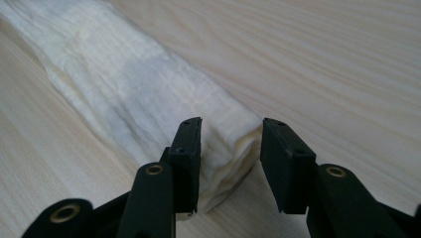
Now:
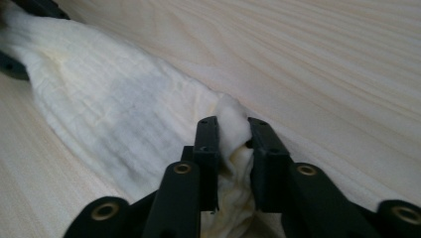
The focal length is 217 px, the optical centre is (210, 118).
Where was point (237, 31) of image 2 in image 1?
[223, 21]
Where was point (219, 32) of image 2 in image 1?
[208, 22]
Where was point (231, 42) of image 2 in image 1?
[218, 30]
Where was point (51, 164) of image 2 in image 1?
[63, 130]
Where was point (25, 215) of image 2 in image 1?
[43, 171]
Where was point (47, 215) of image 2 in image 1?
[62, 170]
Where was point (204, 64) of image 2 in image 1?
[195, 48]
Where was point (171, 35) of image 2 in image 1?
[166, 24]
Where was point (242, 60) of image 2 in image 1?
[227, 45]
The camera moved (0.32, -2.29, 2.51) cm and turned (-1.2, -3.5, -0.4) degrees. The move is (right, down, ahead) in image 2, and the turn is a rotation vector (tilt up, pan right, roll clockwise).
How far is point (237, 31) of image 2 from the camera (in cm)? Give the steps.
In image 1: (223, 21)
Lens distortion: small
Corrected for the turn = (223, 21) rotated by (1.2, 3.5, 0.4) degrees = (237, 15)
Shift in y = 15 - 31 = -16 px
Pixels from centre = 15 - 118 = -103 px
Depth = (focal length * move down - pixels from centre * move ahead) / shift = (217 * (-2.29) - (-103) * 2.51) / (-16) = (-496.93 - (-258.53)) / (-16) = -238.4 / (-16) = 14.9 cm
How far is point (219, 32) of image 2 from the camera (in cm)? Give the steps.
In image 1: (208, 22)
Lens distortion: small
Corrected for the turn = (208, 22) rotated by (1.2, 3.5, 0.4) degrees = (222, 16)
Shift in y = 16 - 32 = -16 px
Pixels from centre = 16 - 118 = -102 px
Depth = (focal length * move down - pixels from centre * move ahead) / shift = (217 * (-2.29) - (-102) * 2.51) / (-16) = (-496.93 - (-256.02)) / (-16) = -240.91 / (-16) = 15.1 cm
